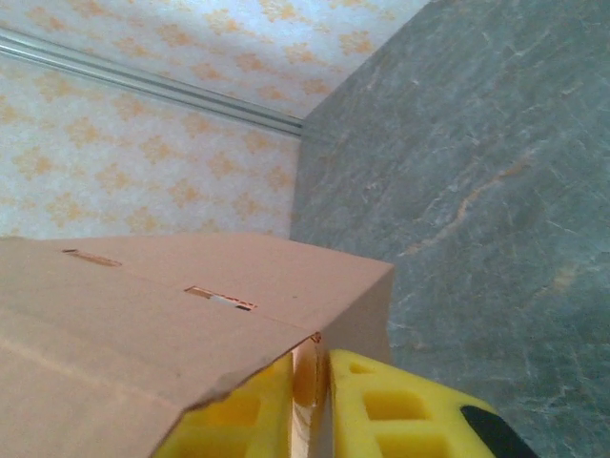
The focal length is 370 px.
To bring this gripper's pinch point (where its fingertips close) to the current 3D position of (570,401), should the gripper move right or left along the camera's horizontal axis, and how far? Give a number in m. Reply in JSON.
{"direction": "right", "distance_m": 0.172}

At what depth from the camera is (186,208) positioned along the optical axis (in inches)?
28.10

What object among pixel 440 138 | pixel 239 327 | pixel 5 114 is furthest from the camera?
pixel 5 114

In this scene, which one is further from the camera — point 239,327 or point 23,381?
point 239,327

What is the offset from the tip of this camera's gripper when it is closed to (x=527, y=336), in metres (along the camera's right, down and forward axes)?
(0.163, 0.047, 0.182)

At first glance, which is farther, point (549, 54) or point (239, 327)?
point (549, 54)

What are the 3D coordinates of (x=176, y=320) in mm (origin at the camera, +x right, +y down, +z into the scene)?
(-28, 20, 78)

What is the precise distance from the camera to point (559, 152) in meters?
0.28

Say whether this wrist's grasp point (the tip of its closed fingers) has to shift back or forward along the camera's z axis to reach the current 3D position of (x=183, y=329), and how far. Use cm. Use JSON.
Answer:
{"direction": "back", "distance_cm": 2.0}

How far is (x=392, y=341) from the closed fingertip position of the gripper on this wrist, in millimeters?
347

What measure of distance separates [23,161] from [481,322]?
71.3 centimetres

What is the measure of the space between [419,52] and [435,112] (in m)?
0.10

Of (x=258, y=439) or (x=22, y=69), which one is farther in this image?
(x=22, y=69)

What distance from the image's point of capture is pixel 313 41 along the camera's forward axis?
55.9cm

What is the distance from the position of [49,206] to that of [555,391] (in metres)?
0.72

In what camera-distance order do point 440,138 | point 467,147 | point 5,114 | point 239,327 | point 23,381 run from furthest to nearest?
point 5,114 > point 440,138 > point 467,147 > point 239,327 > point 23,381

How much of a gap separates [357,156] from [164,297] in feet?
1.62

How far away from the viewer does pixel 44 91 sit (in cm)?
63.6

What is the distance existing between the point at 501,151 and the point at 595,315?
15.1cm

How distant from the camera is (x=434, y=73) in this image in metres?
0.43

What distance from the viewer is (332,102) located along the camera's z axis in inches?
26.82

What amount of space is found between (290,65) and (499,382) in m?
0.55

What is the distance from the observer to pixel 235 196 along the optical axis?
0.76m

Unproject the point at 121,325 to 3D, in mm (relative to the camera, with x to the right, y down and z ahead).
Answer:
(-35, 19, 70)

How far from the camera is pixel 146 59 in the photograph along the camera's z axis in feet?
2.15

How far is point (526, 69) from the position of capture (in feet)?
1.03

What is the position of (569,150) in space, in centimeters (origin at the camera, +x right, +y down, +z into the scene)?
(19.1, -5.5, 27.1)
